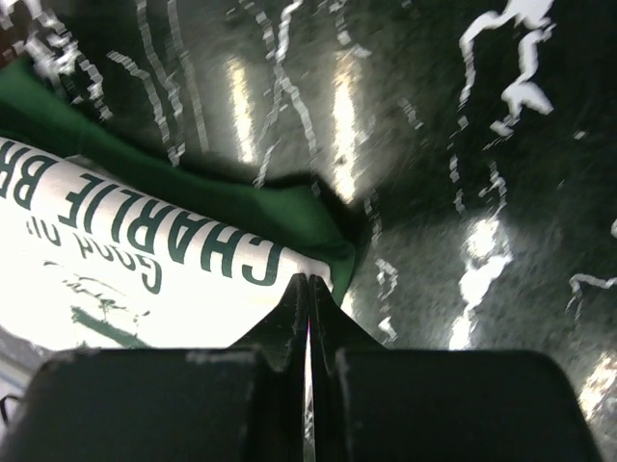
Q: Looking at this photo, what's the depth of the spot at pixel [588, 116]? I need it in centimetres.
A: 10.6 cm.
Q: Estimate the camera's range to the spot at pixel [263, 145]. I need it in centimetres.
A: 15.9 cm.
Q: Estimate, in the real 3D scene, the distance from the spot at pixel [588, 116] to the spot at pixel [417, 207]. I need it in centimetres.
A: 5.8 cm.
Q: How far would I have to move to get from the spot at pixel [263, 145] to the spot at pixel [598, 288] in a straight line? I need it in centimetres.
A: 13.6 cm.
Q: What's the spatial distance between the spot at pixel [598, 356] and the spot at pixel [243, 66]? I need it in centimetres.
A: 17.6 cm.
Q: what is distance of the spot at pixel [417, 207] to the camera
I need it in centimetres.
A: 14.3 cm.
Q: What's the distance to the spot at pixel [598, 288] from the camera position? I need it in centimetres.
A: 13.0 cm.
Q: Checking: how far is the spot at pixel [598, 356] from my camera right now? I need it in centimetres.
A: 14.4 cm.
